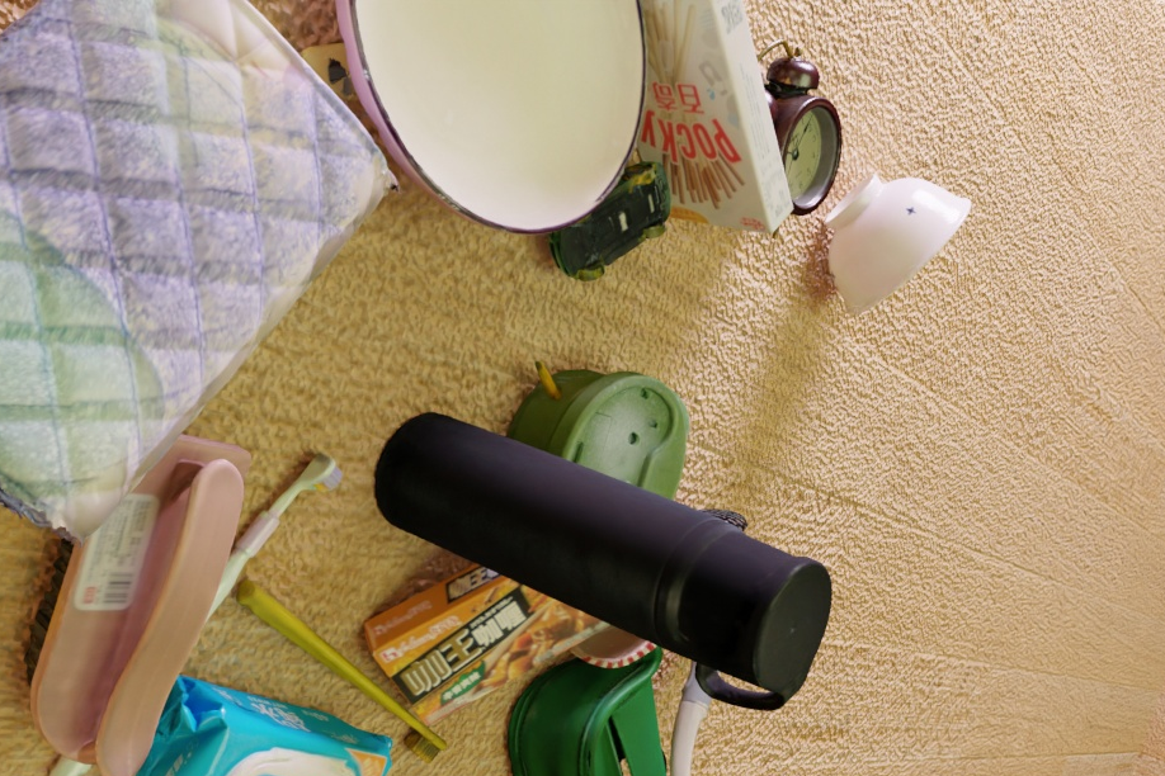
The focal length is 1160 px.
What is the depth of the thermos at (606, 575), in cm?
56.7
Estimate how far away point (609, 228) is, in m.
0.647
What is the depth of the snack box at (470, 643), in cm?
65.5
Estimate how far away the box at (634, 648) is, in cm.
78.2
